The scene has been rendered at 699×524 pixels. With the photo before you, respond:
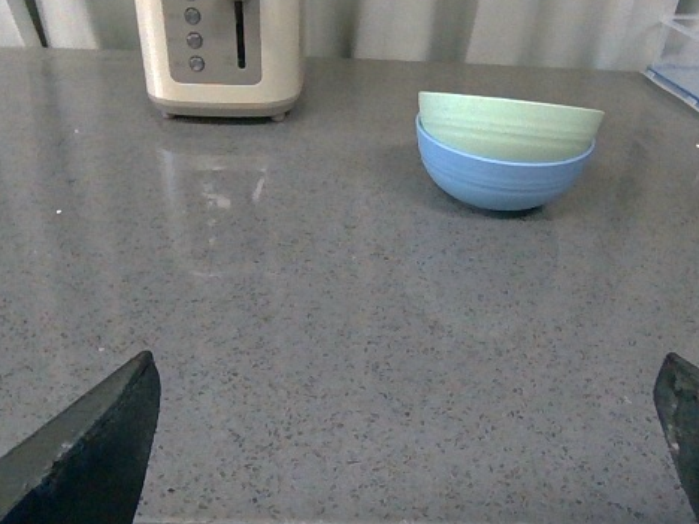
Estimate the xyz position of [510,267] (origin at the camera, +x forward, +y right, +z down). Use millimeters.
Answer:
(393, 106, 4)

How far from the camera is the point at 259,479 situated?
25.1cm

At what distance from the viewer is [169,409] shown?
0.919ft

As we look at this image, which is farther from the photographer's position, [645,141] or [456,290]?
[645,141]

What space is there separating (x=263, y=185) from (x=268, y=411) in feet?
0.78

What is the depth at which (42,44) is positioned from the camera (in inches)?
31.50

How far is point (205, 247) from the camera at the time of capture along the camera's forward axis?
399 millimetres

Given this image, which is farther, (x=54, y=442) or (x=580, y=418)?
(x=580, y=418)

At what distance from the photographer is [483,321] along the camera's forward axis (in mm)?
344

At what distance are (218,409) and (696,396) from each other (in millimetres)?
228

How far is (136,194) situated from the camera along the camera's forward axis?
1.496 ft

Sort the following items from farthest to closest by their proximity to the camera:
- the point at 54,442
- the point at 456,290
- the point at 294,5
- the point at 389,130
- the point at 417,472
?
the point at 389,130 > the point at 294,5 > the point at 456,290 > the point at 417,472 > the point at 54,442

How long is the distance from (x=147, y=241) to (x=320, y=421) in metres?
0.20

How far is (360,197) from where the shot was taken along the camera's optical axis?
0.46 meters

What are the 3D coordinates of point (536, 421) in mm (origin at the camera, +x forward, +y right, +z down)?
(284, 89, 76)

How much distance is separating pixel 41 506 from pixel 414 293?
1.006ft

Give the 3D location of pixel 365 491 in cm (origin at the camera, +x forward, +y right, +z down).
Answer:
(24.9, 0.7, 9.5)

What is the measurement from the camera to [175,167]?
19.64 inches

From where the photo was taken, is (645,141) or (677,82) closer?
(645,141)

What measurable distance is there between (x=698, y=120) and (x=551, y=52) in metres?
0.23

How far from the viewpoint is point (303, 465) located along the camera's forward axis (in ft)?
0.85

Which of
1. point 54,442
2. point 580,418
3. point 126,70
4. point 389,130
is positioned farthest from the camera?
point 126,70

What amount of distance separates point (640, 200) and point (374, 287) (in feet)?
0.86
